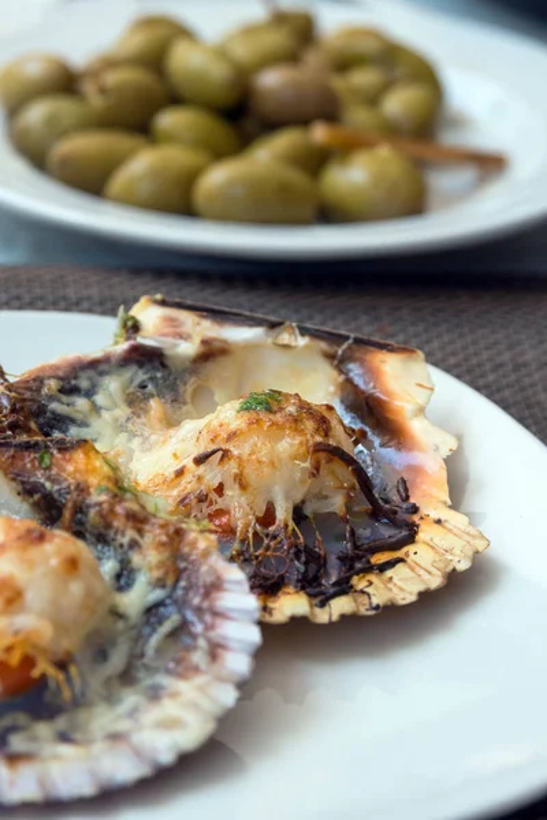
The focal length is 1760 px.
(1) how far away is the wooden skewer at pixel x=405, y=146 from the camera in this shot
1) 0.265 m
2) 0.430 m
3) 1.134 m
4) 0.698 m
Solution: 2
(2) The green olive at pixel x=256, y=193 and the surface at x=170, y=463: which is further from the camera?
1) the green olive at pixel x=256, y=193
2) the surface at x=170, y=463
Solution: 1
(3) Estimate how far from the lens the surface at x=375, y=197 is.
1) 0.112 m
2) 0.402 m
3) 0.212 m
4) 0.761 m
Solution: 2
